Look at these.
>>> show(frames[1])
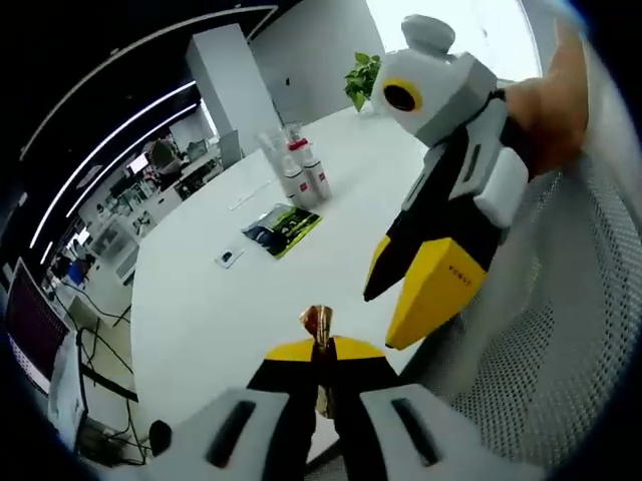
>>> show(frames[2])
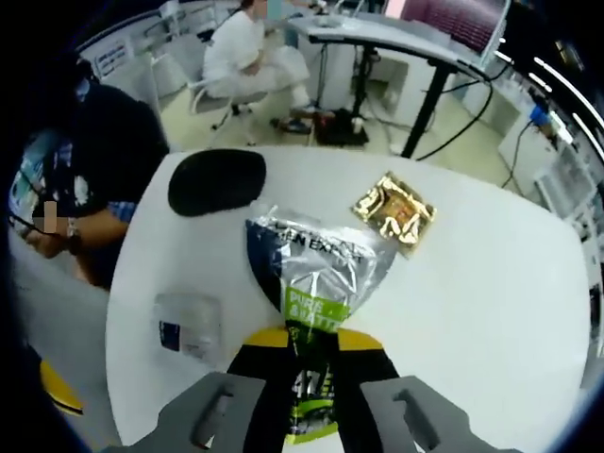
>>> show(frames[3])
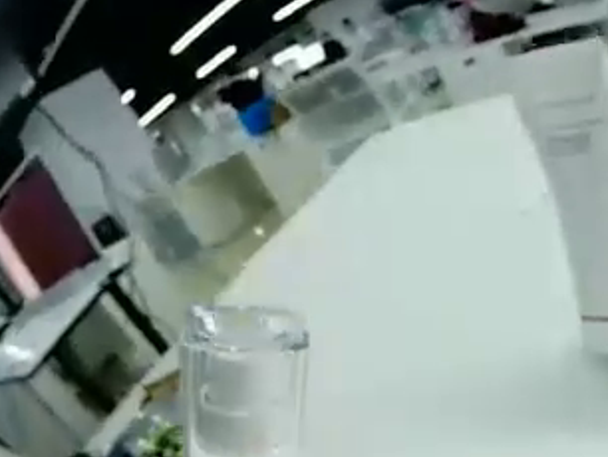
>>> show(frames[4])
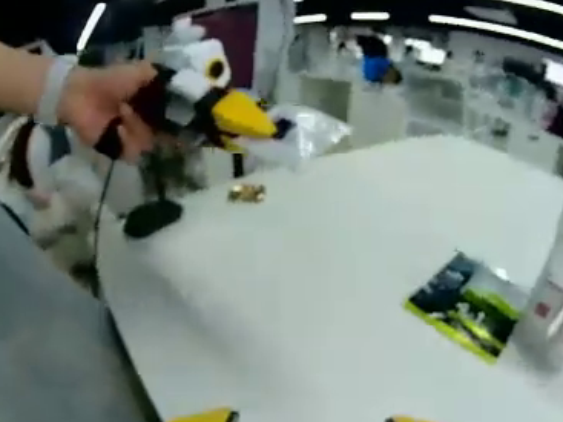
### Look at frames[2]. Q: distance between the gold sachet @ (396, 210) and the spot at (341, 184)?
2.2 inches

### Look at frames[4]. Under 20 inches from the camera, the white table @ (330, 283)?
yep

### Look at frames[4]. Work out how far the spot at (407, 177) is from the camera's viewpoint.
25.1 inches

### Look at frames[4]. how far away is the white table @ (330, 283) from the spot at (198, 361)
6.6 inches

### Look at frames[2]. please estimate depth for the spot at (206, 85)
29.8 inches

